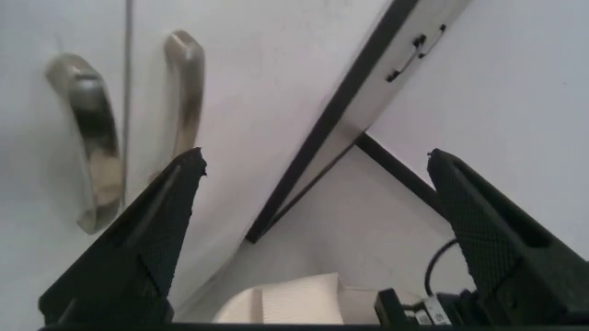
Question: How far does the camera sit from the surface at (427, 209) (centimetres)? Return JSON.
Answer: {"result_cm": 122.5}

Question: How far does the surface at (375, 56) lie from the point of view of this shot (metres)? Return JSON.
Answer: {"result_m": 0.404}

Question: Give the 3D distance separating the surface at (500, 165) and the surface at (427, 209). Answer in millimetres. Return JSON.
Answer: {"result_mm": 331}

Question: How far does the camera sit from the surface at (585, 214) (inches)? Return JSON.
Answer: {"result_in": 36.9}

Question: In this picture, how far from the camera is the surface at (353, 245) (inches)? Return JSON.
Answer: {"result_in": 37.7}

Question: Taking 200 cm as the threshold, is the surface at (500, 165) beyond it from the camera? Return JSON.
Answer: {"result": false}

